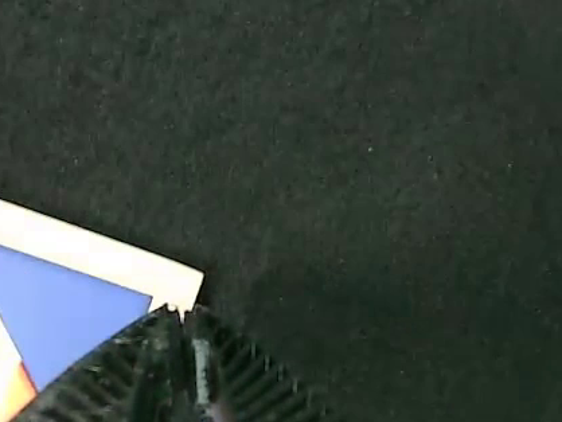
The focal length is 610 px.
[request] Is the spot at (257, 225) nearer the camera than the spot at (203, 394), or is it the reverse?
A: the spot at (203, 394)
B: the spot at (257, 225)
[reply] A: the spot at (203, 394)
